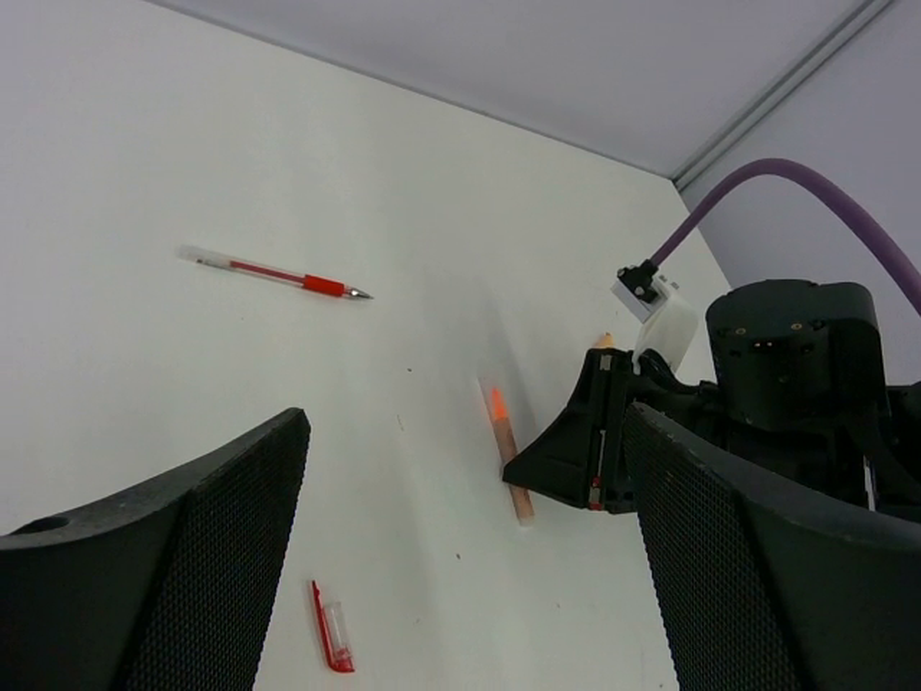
How far forward is the pen at (x=305, y=281), measured from the fingertips along where the gripper points? 21.7cm forward.
Tell me whether the pen at (x=305, y=281) sits left of the fingers. yes
